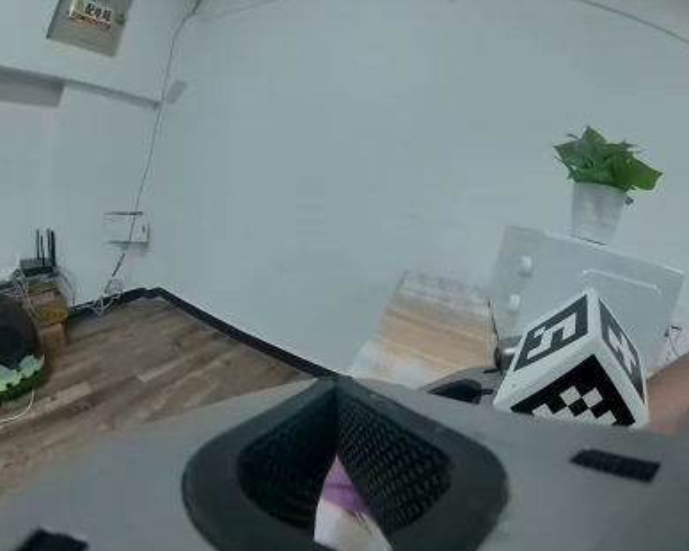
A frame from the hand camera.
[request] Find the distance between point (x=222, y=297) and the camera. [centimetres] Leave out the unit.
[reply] 161
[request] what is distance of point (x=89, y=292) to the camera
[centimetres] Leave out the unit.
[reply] 135
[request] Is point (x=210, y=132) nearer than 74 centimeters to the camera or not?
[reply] no
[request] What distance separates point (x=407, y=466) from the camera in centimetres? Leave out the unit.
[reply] 7
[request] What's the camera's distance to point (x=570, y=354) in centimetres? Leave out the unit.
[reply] 11
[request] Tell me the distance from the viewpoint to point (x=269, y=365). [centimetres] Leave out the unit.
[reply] 149
